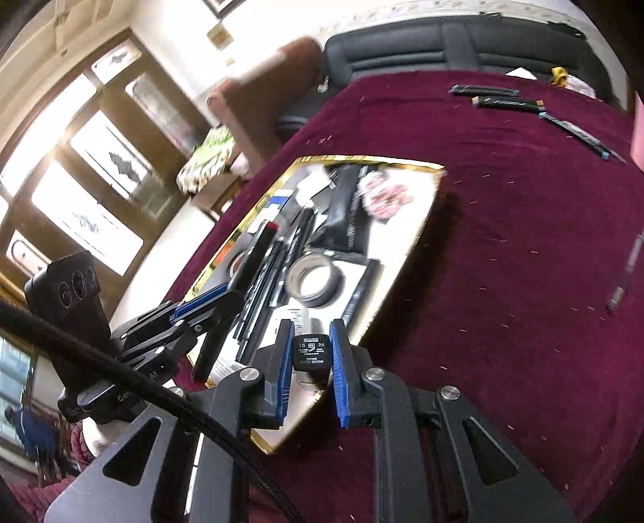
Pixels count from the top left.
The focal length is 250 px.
From the camera's viewpoint, the farther of pixel column 213, row 157 and pixel column 394, row 190 is pixel column 213, row 157.
The direct distance between pixel column 393, row 428 and pixel column 261, row 101 works out to 1560 millimeters.
The depth of pixel column 393, row 428 is 49 millimeters.
The z-distance from the camera to pixel column 353, row 85 is 574 millimeters.
The distance from pixel column 394, row 190 to pixel column 353, row 85 is 540 millimeters.
For pixel column 285, row 237 versus pixel column 261, row 101, the deeper object is pixel column 261, row 101.
Measured from the camera, pixel column 364, row 63 is 1124 millimeters away.
